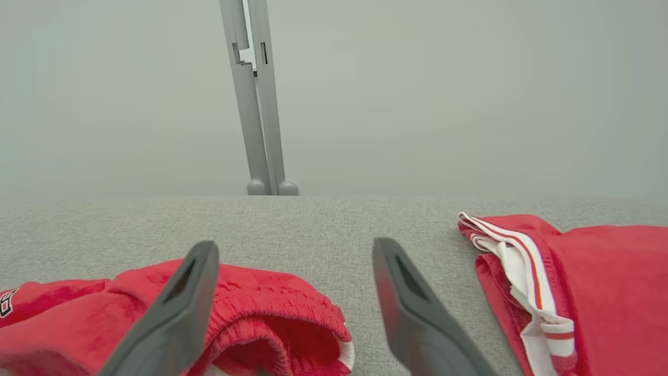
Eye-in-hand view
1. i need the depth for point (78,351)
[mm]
Around 175 mm.
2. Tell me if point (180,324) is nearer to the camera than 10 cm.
Yep.
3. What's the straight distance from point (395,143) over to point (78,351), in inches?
Around 24.7 in.
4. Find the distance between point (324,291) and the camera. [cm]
Around 30.1 cm.
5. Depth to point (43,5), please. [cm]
Around 66.4 cm.
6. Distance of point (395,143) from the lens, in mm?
Around 732 mm.
